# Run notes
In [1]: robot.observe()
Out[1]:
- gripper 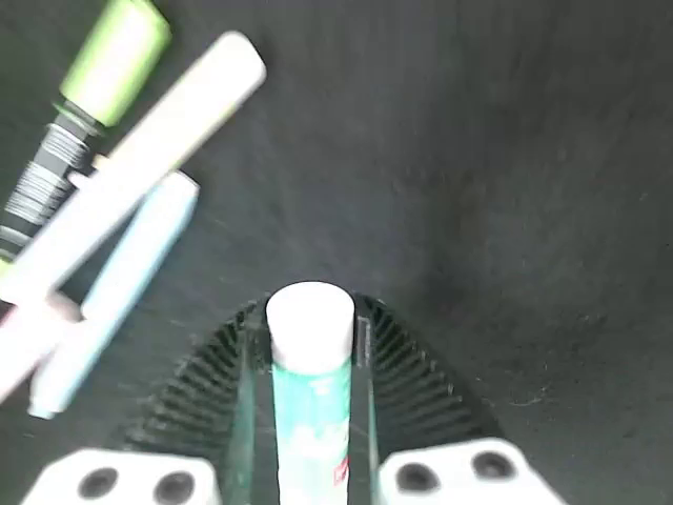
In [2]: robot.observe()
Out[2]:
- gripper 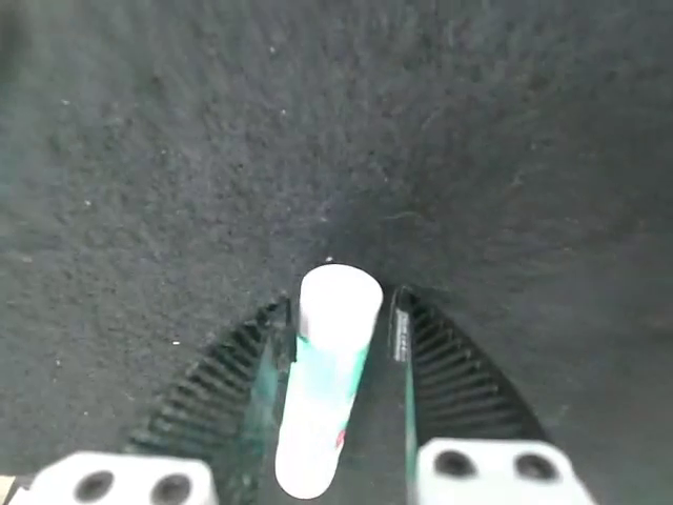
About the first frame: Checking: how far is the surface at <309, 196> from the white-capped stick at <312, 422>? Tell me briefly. Somewhere around 8.2cm.
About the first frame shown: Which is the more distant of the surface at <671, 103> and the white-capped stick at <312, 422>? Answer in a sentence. The surface at <671, 103> lies farther out.
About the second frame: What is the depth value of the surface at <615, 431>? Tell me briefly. Depth: 14.5cm.
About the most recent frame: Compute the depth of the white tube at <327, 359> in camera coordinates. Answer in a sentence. It's roughly 12.5cm from the lens.
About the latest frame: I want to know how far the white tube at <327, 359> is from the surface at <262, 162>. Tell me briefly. About 5.3cm apart.
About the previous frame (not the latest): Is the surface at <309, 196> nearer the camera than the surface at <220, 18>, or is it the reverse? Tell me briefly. The surface at <220, 18>, I think.
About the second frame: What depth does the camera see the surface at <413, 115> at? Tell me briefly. 10.0cm or so.
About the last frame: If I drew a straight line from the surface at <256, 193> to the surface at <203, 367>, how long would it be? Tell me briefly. About 4.2cm apart.
